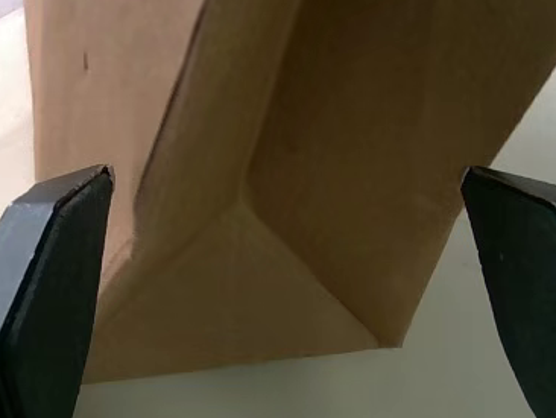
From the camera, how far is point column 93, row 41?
about 12.4cm
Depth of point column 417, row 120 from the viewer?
about 10.8cm
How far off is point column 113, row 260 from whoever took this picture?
about 11.4cm
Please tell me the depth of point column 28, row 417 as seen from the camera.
about 6.5cm
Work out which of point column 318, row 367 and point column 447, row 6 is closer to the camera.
point column 447, row 6
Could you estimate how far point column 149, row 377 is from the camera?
about 14.5cm
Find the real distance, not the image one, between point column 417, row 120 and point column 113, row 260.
about 6.2cm
